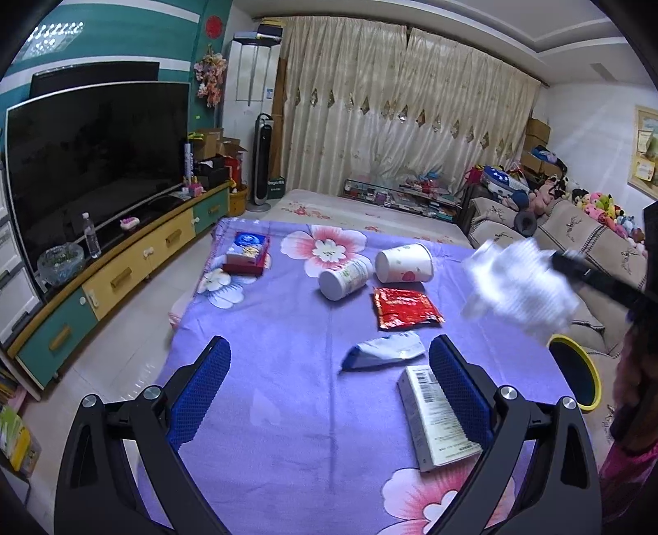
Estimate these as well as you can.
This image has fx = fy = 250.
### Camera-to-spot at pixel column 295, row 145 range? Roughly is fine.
2.60 m

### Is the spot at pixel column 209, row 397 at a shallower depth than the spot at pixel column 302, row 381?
Yep

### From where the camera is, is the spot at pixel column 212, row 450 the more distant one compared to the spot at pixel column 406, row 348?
Nope

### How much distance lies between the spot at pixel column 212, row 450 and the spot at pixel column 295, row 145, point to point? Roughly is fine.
2.90 m

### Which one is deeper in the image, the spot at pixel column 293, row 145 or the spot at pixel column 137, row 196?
The spot at pixel column 293, row 145

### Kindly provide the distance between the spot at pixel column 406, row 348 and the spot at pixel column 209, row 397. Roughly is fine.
0.26 m

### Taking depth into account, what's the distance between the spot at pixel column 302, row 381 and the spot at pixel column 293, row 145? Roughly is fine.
2.83 m

